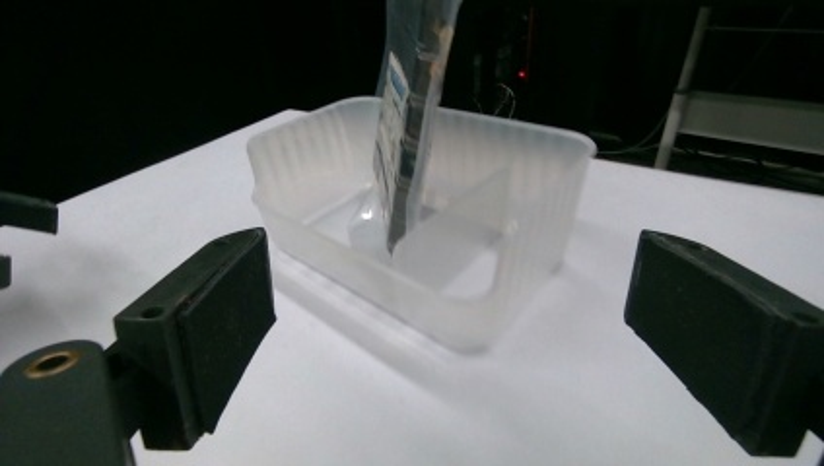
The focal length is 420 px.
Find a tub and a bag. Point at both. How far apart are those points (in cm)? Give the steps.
Tub: at (543, 195), depth ≈ 22.8 cm
Bag: at (409, 107), depth ≈ 22.8 cm
Difference in the image plane ≈ 8.6 cm
Depth difference = 22.8 - 22.8 = 0.0 cm
Distance = √(difference in the image plane² + depth difference²) = √(8.6² + 0.0²) = 8.6 cm
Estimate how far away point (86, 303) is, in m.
0.33
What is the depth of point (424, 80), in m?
0.22
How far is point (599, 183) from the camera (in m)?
0.40
